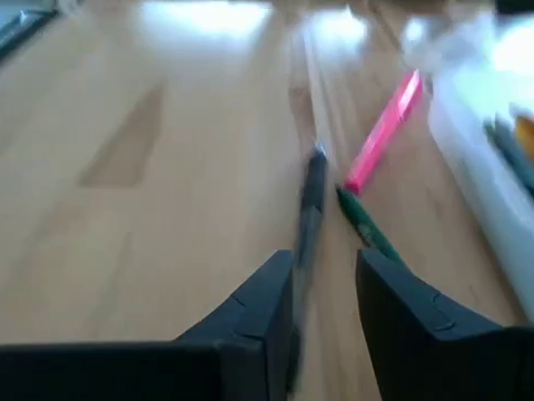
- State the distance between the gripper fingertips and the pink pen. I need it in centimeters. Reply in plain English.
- Distance from the claw tips to the pink pen is estimated at 15.8 centimeters.
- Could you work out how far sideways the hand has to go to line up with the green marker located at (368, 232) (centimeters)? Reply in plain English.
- With respect to the gripper tips, the lateral displacement of the green marker located at (368, 232) is 2.7 centimeters right.
